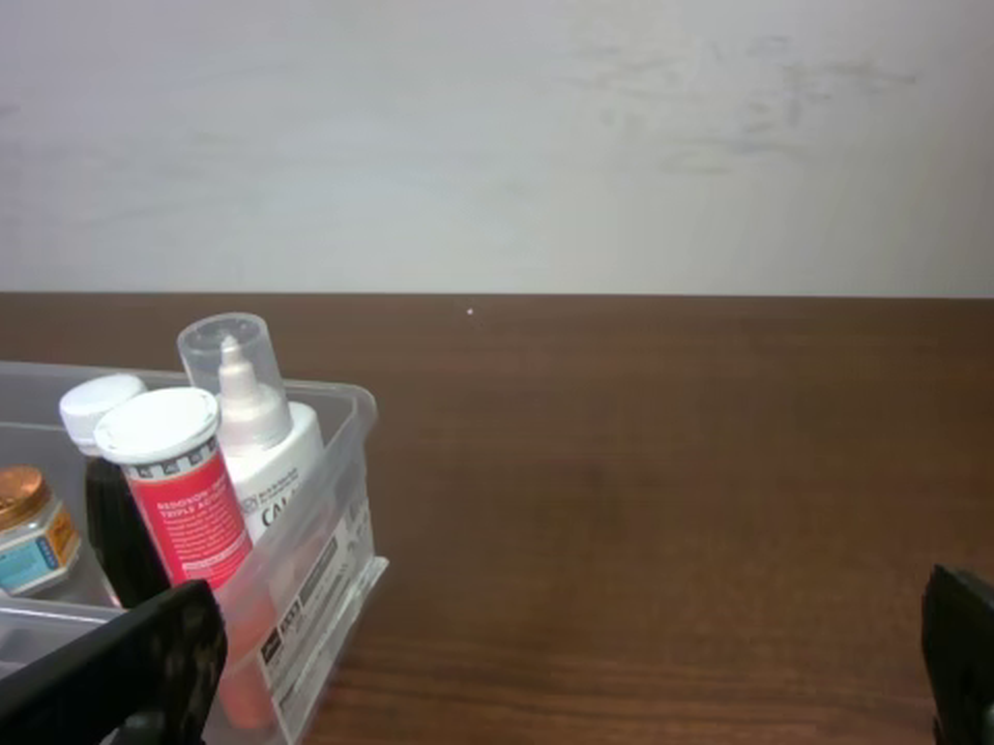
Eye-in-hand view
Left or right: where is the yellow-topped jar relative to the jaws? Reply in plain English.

Left!

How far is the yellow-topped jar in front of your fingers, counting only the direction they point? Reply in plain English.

Something like 17.3 cm.

